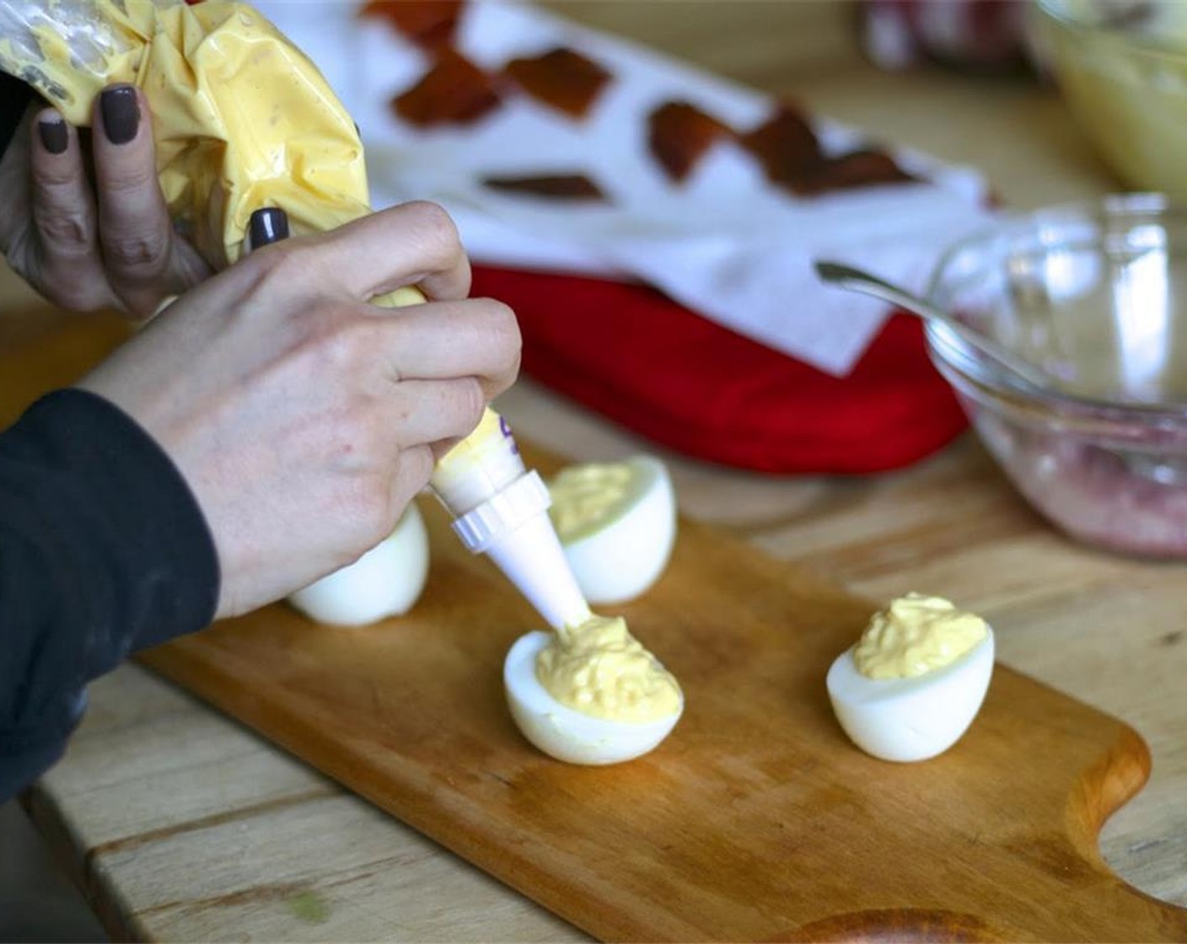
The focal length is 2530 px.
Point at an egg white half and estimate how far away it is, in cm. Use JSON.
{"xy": [572, 722], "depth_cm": 73.0}
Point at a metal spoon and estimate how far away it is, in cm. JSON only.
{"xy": [936, 315], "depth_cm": 84.9}
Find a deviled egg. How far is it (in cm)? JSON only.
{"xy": [591, 693], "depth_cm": 73.4}
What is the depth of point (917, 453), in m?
0.908
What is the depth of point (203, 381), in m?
0.651
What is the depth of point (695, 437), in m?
0.917
